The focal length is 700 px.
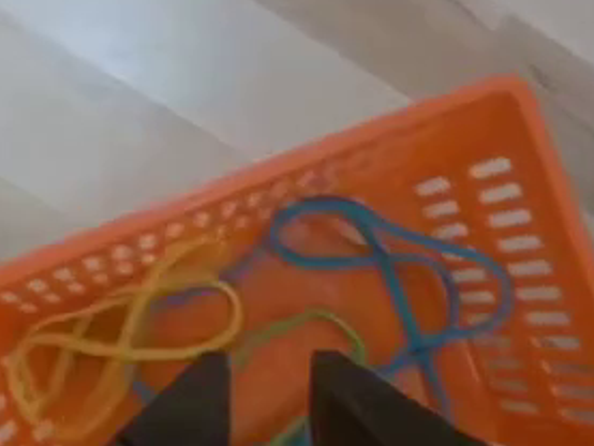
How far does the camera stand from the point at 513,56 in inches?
9.44

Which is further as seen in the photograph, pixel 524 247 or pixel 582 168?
pixel 582 168

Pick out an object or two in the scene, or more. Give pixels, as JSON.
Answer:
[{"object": "orange bin", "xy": [224, 243]}]

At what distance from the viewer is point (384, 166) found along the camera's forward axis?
0.203 m

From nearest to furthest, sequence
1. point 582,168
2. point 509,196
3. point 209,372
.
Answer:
point 209,372 → point 509,196 → point 582,168

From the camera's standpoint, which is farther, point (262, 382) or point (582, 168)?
point (582, 168)

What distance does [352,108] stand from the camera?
225 mm

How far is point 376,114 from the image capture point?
22.6 centimetres

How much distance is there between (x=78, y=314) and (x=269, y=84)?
91 millimetres

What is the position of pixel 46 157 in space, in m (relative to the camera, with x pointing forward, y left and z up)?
(0.200, 0.074, 0.019)

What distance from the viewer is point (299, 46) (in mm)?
222

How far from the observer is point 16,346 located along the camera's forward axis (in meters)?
0.181

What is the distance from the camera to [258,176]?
0.154 meters

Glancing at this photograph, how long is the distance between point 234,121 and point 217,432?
0.149m

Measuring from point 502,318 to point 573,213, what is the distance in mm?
49

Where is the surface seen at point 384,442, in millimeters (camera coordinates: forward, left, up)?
(75, -9, -24)

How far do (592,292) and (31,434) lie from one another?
14.4 centimetres

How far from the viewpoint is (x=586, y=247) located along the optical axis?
6.91 inches
